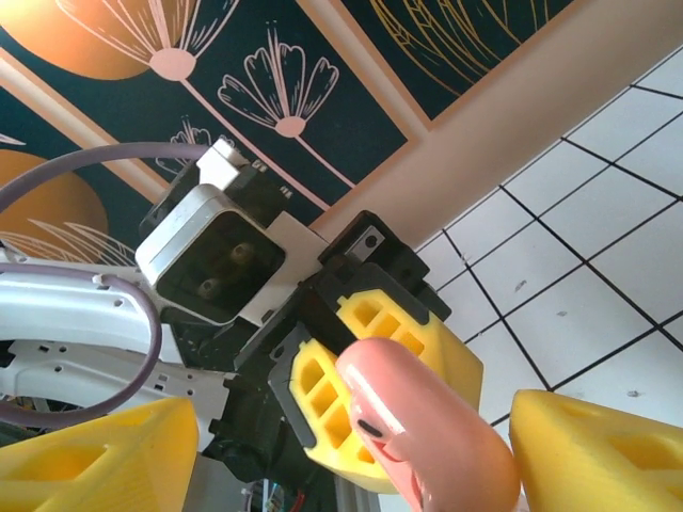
Tell me the distance between the camera and the surface at 267,101. (in centimeters)
about 58.3 cm
what is distance of the surface at 471,88 to the camera
(in centimeters)
about 60.2 cm
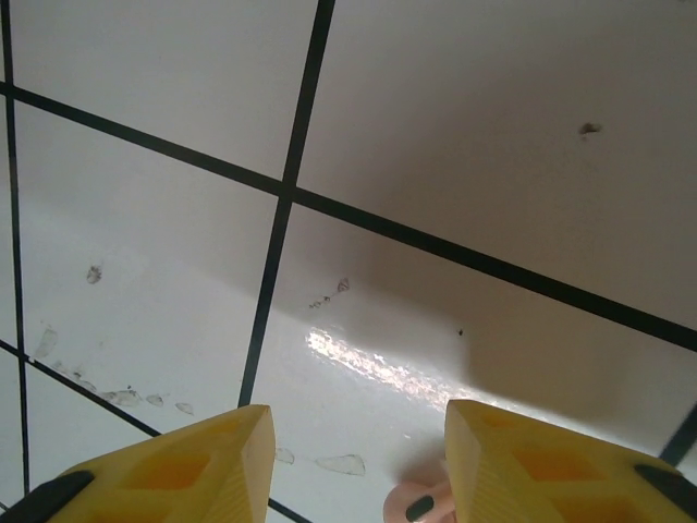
Tell me the distance between the camera and the surface at 335,375. (in centimeters)
about 11.6 cm
what is distance of the surface at 86,426 to the camera
(in centimeters)
about 16.6 cm
